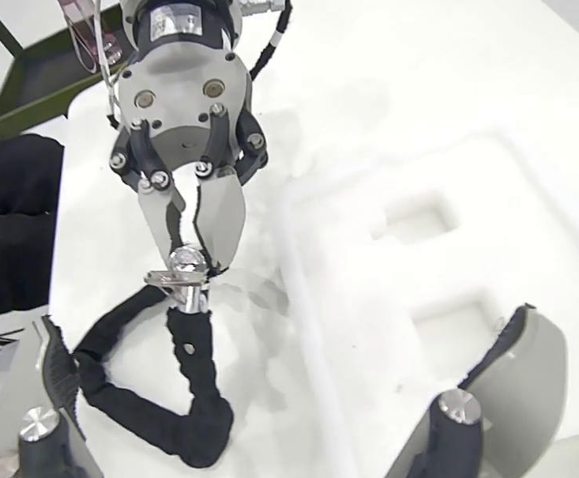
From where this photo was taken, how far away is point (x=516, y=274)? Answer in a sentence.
From the viewpoint of this photo, point (x=516, y=274) is 25 centimeters away.

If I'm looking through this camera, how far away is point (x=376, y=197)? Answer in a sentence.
Along the camera's viewing axis, point (x=376, y=197) is 31 centimeters out.

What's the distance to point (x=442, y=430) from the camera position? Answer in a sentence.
The camera sees point (x=442, y=430) at a depth of 7 centimeters.

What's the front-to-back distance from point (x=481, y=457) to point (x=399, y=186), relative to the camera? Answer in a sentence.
In this image, point (x=399, y=186) is behind point (x=481, y=457) by roughly 24 centimeters.

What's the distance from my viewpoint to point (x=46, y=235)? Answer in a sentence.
Point (x=46, y=235) appears at a camera distance of 56 centimeters.

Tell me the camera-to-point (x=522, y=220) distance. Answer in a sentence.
The z-distance from the camera to point (x=522, y=220) is 27 centimeters.

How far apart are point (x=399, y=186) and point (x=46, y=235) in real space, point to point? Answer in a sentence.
The distance separating point (x=399, y=186) and point (x=46, y=235) is roughly 53 centimeters.

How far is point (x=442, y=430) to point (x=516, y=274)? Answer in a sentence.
Measured point to point, point (x=442, y=430) and point (x=516, y=274) are 21 centimeters apart.

